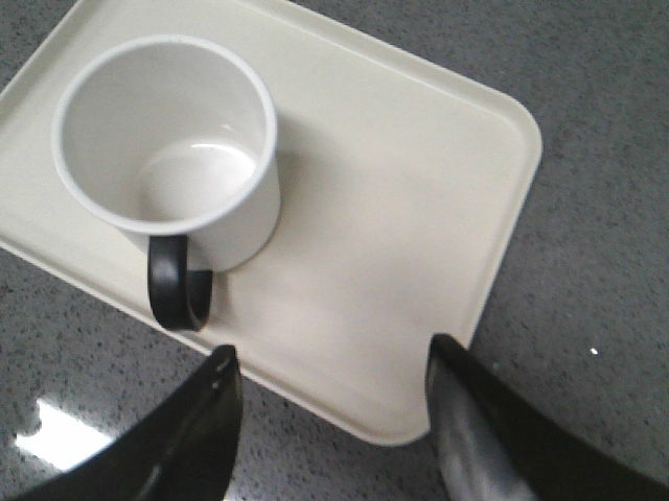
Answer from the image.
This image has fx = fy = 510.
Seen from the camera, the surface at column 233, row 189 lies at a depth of 29.7 centimetres.
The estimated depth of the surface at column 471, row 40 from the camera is 35.2 centimetres.
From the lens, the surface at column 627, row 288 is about 30.0 centimetres away.
